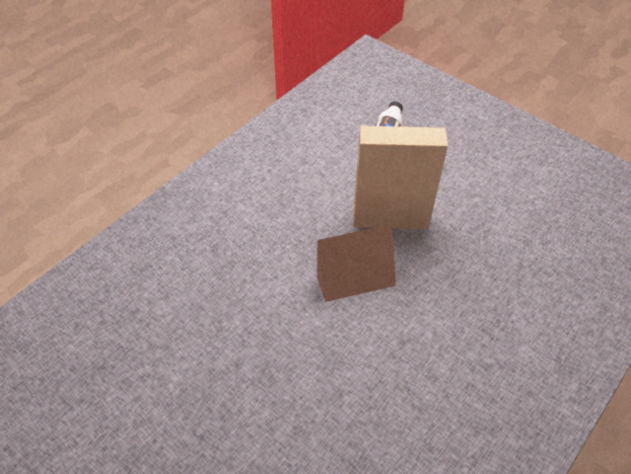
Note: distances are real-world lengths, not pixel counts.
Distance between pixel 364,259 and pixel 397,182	0.140 metres
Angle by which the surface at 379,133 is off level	0°
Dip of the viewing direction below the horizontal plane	52°
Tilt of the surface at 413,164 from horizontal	90°
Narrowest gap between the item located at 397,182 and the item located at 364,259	0.074 metres
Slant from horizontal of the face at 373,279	63°
